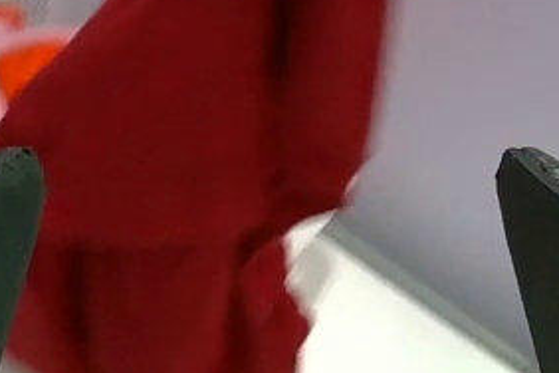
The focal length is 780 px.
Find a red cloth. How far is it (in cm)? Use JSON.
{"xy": [201, 120], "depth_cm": 27.6}
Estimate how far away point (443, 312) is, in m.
0.744
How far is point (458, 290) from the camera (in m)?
0.770
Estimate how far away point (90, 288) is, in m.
0.311
